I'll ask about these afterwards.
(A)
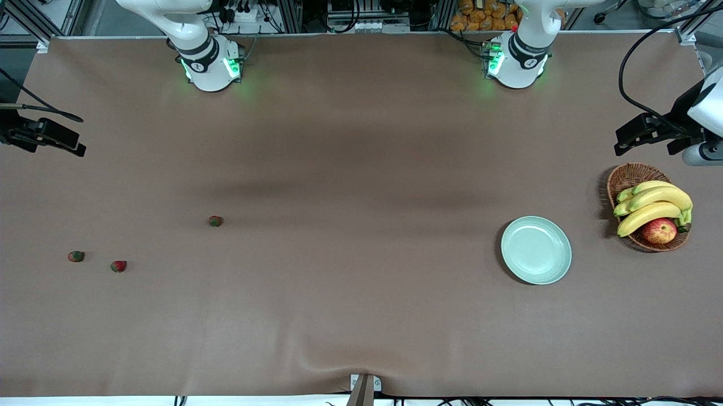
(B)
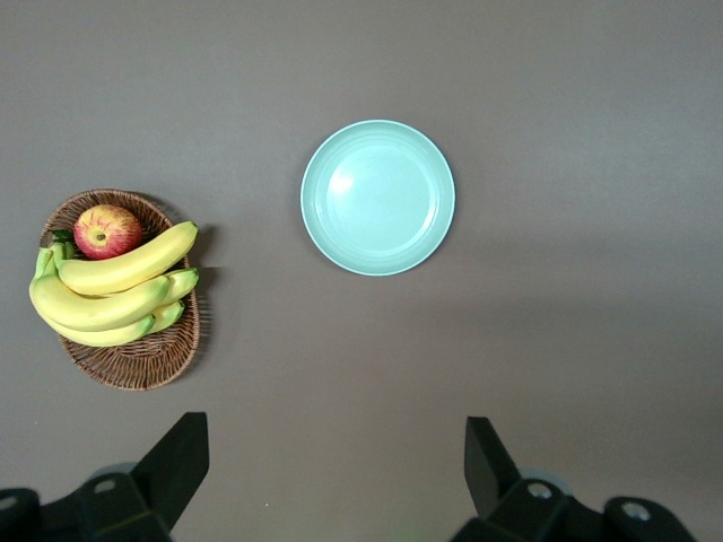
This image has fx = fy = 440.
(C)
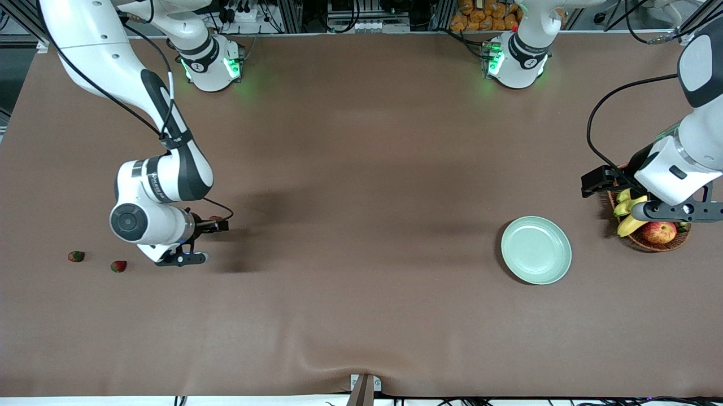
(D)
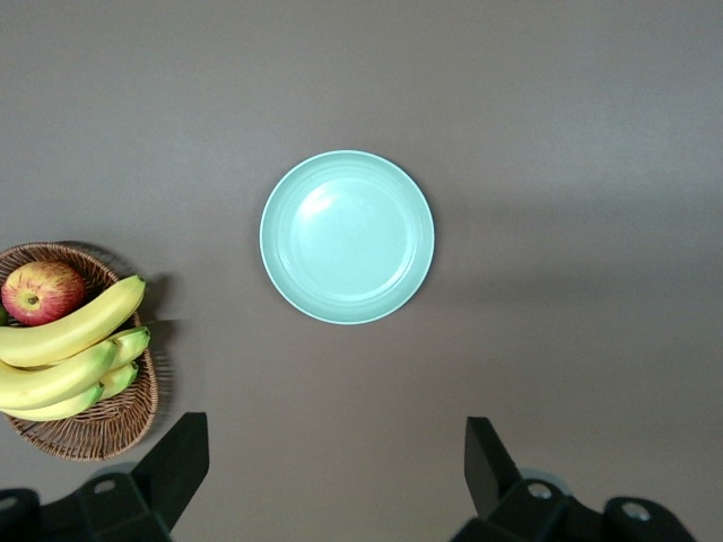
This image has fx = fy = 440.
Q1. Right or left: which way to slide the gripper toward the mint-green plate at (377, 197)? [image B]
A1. right

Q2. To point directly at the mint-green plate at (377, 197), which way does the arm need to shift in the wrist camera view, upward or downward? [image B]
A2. up

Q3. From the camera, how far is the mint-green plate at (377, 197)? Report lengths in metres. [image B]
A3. 0.580m

